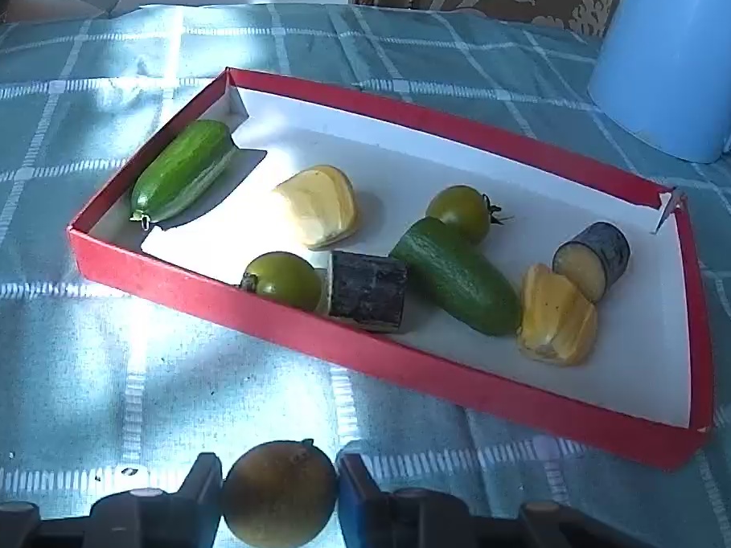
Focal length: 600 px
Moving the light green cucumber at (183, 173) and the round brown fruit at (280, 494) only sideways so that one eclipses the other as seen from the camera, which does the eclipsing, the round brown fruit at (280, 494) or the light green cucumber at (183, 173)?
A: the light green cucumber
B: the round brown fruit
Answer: B
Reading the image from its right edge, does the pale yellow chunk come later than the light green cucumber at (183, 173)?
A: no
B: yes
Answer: A
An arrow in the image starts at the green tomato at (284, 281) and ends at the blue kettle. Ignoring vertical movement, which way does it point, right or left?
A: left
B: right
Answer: B
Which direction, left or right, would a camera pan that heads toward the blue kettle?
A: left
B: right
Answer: B
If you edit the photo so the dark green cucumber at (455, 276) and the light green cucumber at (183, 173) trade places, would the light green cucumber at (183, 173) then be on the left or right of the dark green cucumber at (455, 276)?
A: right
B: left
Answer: A
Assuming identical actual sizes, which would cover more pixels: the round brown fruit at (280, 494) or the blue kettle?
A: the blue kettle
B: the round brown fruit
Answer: B
